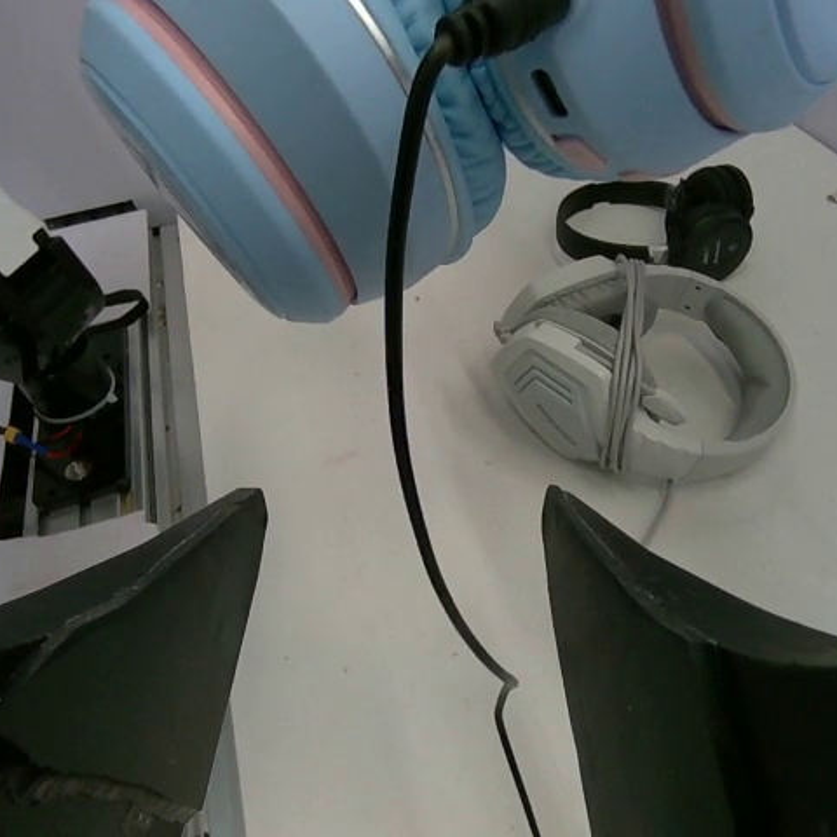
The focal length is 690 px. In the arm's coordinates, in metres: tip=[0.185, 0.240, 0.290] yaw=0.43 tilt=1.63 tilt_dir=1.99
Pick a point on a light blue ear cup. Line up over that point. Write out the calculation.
Light blue ear cup: at (265, 147)
Spot straight below the gripper: (450, 821)
Gap right in the image ≈ -0.016 m
Gap up in the image ≈ 0.014 m
Image right, in the arm's axes = (cos(yaw), sin(yaw)) = (cos(0.43), sin(0.43)) = (0.909, 0.417)
Image up, in the arm's axes = (-sin(yaw), cos(yaw)) = (-0.417, 0.909)
Move = gap right × image right + gap up × image up = -0.016 × (0.909, 0.417) + 0.014 × (-0.417, 0.909) = (-0.020, 0.006) m
New position = tip + move = (0.185, 0.240) + (-0.020, 0.006) = (0.165, 0.246) m
Length of the move = √((-0.020)² + 0.006²) = 0.021 m
Lined up to begin with (within 0.02 m)? 0.021 ≥ 0.02, so no
